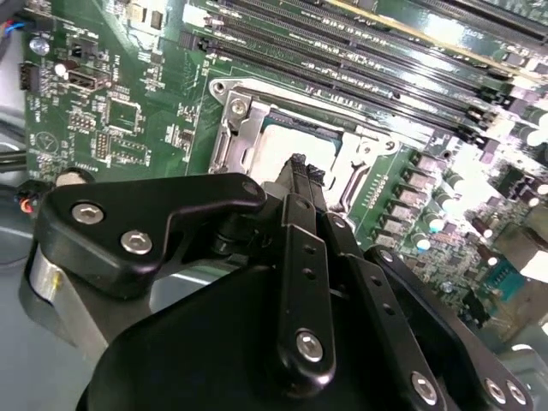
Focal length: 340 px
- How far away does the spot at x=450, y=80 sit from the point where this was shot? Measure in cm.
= 16
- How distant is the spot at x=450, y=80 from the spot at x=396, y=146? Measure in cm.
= 4
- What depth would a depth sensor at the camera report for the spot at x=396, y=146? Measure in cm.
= 18
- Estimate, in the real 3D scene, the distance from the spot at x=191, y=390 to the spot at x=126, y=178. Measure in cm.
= 17
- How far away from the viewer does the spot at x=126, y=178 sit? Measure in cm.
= 20
